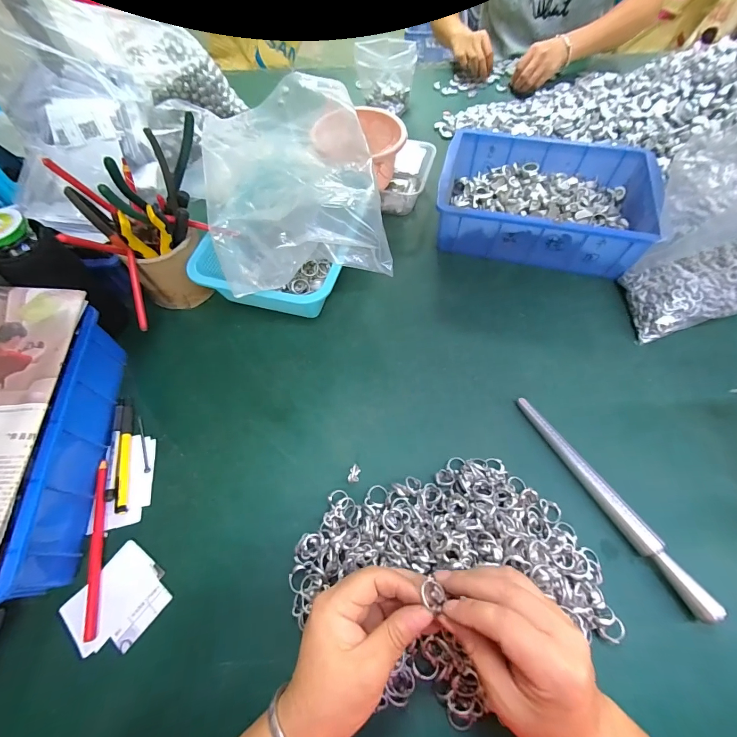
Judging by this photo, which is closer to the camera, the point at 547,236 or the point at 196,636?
the point at 196,636

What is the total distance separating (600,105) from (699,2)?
2.04 meters

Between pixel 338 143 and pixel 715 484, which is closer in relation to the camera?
pixel 715 484

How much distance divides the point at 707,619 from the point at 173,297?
2.168ft

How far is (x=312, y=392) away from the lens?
0.43 meters

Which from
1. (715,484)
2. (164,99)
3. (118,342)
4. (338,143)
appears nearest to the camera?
(715,484)

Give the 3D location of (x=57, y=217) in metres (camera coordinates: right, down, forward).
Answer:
(-0.383, -0.186, 0.434)

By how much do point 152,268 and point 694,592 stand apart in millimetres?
653

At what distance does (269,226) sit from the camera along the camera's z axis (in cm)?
40.8

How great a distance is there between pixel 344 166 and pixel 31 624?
22.41 inches

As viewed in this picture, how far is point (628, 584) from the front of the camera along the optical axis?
1.074ft

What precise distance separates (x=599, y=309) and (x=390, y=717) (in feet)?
1.70

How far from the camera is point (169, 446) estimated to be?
1.326ft

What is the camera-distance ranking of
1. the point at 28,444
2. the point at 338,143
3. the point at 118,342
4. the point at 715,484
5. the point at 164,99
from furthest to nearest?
the point at 164,99, the point at 338,143, the point at 118,342, the point at 715,484, the point at 28,444

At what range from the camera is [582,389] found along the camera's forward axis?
0.44 meters

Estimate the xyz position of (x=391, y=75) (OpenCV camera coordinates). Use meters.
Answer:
(0.047, -0.592, 0.711)

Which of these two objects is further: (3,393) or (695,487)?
(695,487)

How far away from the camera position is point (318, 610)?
9.28 inches

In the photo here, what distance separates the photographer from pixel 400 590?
0.24 meters

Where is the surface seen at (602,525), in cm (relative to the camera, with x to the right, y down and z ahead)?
(23.3, 15.7, 35.2)

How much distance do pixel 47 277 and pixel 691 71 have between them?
3.379 feet

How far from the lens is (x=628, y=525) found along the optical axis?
0.34m

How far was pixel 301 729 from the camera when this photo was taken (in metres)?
0.21
